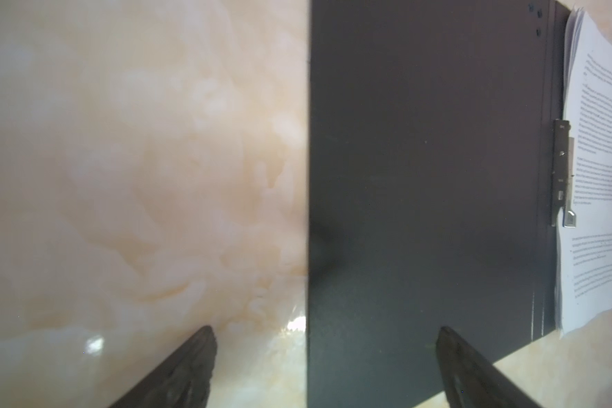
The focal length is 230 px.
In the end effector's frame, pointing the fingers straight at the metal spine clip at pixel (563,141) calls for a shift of 9.4 inches right and 1.5 inches up.
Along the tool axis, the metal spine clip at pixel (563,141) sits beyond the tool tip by 6.6 inches.
